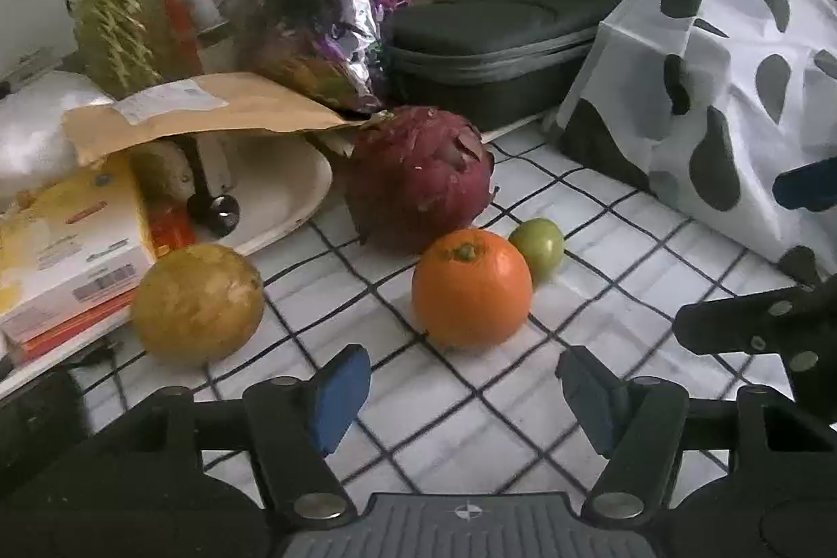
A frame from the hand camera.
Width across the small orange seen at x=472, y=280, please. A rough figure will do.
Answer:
5 cm
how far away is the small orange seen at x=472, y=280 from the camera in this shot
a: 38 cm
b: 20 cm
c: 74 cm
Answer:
b
